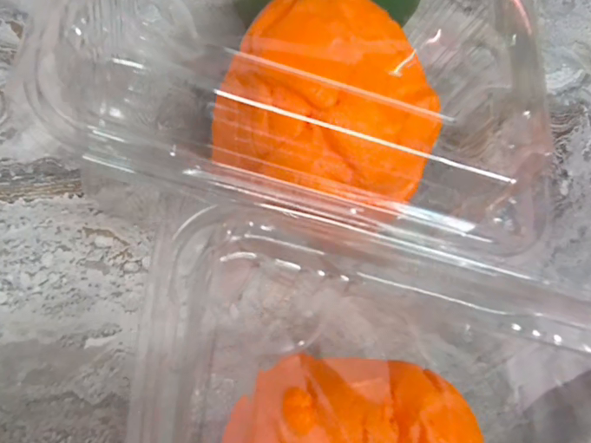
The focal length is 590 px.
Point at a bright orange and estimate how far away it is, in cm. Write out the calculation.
Location: (326, 112)
Endpoints: (231, 63), (441, 122)
Apparent size = sqrt((441 - 231)^2 + (122 - 63)^2) = 218 px
Real size: about 6.6 cm
Depth = focal length * real size / apparent size = 590 * 6.6 / 218 = 17.9 cm
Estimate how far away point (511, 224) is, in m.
0.228
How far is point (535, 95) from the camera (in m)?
0.264
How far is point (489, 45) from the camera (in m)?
0.269
